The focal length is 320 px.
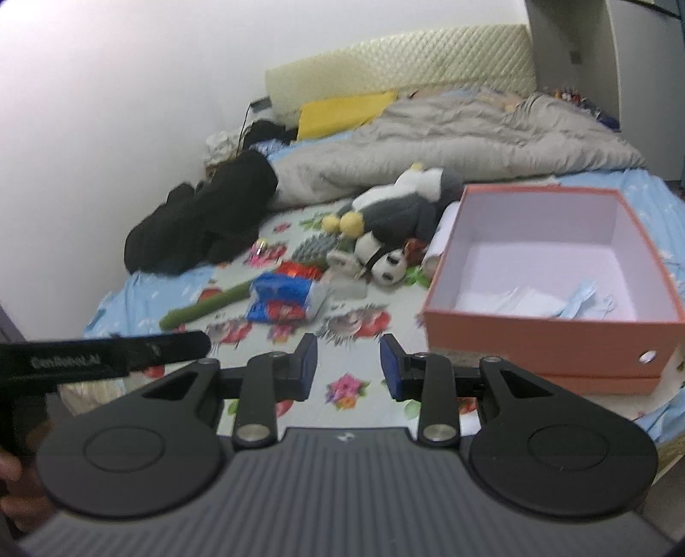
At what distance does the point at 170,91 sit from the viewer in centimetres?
155.3

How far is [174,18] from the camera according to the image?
4.729ft

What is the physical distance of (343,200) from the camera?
0.921 m

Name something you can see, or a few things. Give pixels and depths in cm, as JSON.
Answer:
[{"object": "blue face mask", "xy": [586, 295], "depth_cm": 36.5}, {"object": "white cloth", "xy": [504, 300], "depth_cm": 41.8}, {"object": "blue snack packet", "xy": [282, 300], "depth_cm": 55.8}, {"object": "green long-handled brush", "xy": [205, 306], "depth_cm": 61.9}, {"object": "grey-and-white plush penguin", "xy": [402, 201], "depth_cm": 59.8}, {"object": "open salmon box", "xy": [552, 329], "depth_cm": 25.5}]

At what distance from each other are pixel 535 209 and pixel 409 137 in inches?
26.24

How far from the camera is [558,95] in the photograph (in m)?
1.507

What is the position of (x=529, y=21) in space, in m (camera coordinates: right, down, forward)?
(1.174, -1.570, 1.336)

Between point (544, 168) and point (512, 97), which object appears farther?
point (512, 97)

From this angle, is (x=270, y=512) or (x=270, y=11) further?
(x=270, y=11)

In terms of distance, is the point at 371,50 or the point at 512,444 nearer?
the point at 512,444

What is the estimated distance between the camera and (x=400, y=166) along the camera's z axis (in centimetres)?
83.3

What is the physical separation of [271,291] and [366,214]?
8.74 inches

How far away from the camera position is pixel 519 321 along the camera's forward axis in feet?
0.880

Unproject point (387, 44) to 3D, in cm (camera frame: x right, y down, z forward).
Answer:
(25.4, -140.4, 167.4)

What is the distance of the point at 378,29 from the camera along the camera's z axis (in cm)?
166.8

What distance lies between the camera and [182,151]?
171.3 centimetres

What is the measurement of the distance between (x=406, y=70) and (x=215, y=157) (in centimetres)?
138.1

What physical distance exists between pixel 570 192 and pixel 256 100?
7.319 feet
